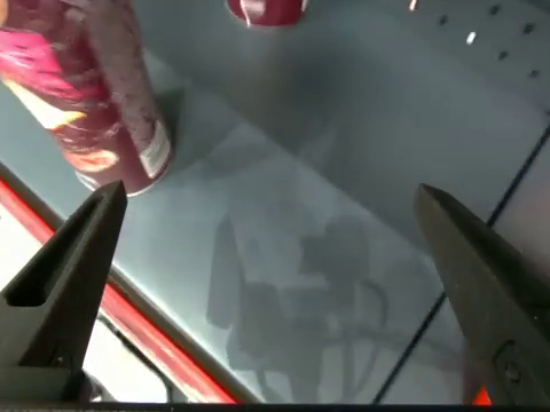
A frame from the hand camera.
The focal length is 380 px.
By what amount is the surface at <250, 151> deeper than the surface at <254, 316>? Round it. 4 centimeters
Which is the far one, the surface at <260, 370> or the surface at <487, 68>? the surface at <487, 68>
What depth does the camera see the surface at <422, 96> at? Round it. 30 centimeters
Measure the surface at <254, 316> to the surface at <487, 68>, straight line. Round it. 27 centimeters
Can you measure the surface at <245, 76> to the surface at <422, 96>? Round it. 14 centimeters
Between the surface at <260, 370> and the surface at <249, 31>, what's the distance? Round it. 26 centimeters
